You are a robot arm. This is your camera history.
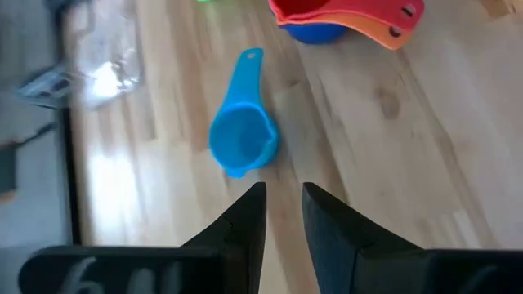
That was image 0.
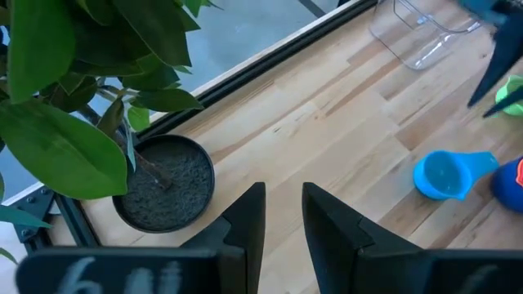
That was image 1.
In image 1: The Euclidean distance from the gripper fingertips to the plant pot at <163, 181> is 240 mm.
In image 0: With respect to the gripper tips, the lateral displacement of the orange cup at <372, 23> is 78 mm to the right.
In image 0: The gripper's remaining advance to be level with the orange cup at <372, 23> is 140 mm.
